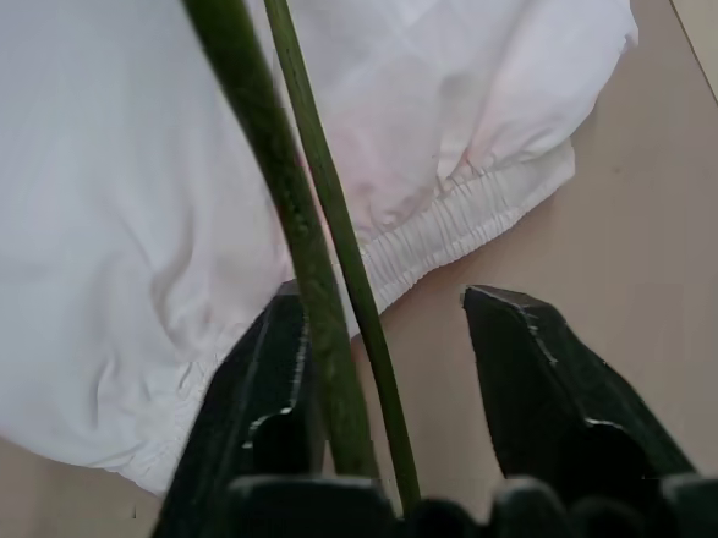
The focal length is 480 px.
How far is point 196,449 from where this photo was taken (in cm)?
5.9

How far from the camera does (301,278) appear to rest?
6.5cm

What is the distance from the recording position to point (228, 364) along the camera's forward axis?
0.228ft

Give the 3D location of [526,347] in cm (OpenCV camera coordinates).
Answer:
(2.5, 1.2, 7.2)

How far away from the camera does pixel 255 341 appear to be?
0.233 feet

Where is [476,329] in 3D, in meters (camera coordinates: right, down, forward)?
(0.024, 0.012, 0.097)

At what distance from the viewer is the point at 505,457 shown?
7.9cm

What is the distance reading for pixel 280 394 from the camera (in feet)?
0.202

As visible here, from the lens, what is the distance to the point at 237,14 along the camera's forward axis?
0.206 feet

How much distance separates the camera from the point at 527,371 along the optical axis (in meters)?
0.071

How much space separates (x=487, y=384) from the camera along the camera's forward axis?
0.090 meters
